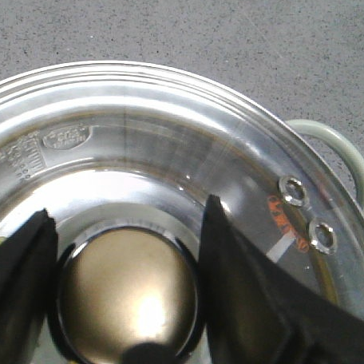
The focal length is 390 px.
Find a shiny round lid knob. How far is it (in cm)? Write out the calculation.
Location: (125, 292)
Edge pixels: (57, 306), (197, 283)
Span in the image = √((197 − 57)² + (306 − 283)²) = 142 px
Real span ≈ 3.8 cm
Depth = focal length × real span / span in the image = 390 × 3.8 / 142 = 10.4 cm
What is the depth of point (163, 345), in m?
0.097
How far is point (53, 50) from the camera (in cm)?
38.2
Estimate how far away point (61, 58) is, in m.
0.378
